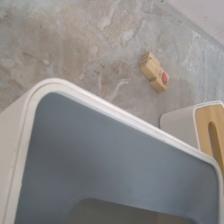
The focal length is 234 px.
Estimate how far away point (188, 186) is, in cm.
15.5
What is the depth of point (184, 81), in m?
0.465
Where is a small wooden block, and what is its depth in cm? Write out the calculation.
Position in the image: (154, 70)
Endpoints: (143, 56), (166, 89)
Apparent size = √((166 - 143)² + (89 - 56)²) = 40 px
Real size ≈ 6.7 cm
Distance from the camera = focal length · real size / apparent size = 234 · 6.7 / 40 = 39.2 cm
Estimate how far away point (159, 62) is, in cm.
39.2
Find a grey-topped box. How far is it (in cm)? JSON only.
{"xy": [114, 186], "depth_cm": 12.1}
